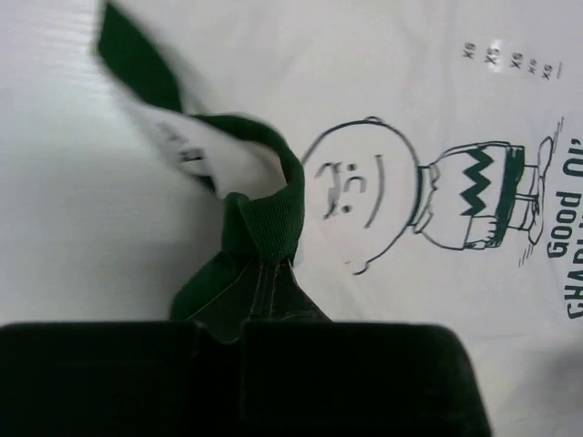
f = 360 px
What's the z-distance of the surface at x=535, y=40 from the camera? 24.0 cm
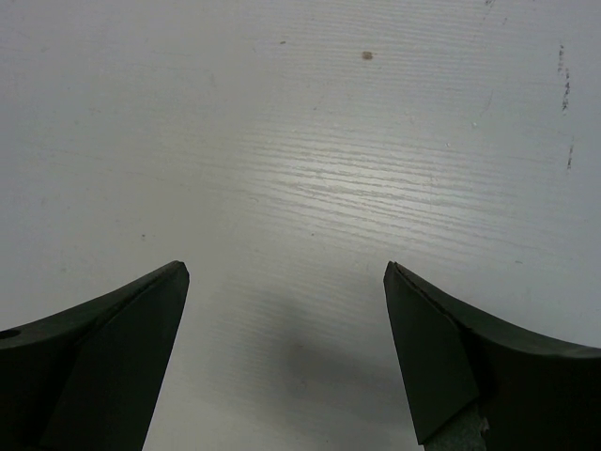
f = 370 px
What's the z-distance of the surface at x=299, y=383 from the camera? 22.1 cm
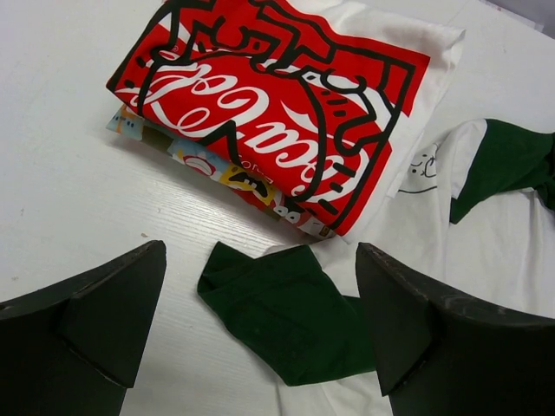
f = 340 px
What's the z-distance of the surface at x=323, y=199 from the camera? 29.1 cm
